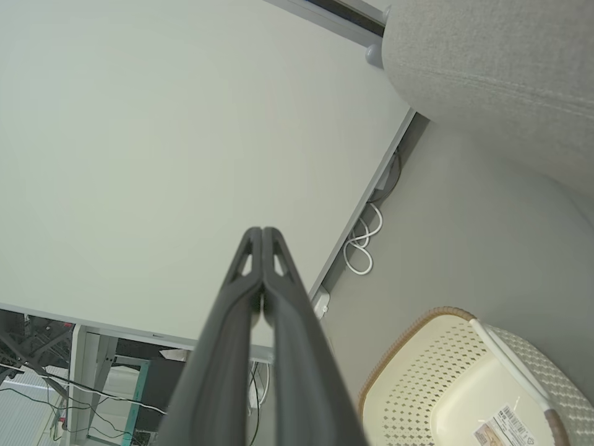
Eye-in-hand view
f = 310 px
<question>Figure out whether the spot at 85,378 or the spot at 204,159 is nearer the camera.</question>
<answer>The spot at 204,159, it seems.</answer>
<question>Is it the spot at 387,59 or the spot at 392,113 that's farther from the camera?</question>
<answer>The spot at 392,113 is further away.</answer>
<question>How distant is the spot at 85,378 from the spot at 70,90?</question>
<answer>Around 966 mm, point to point.</answer>
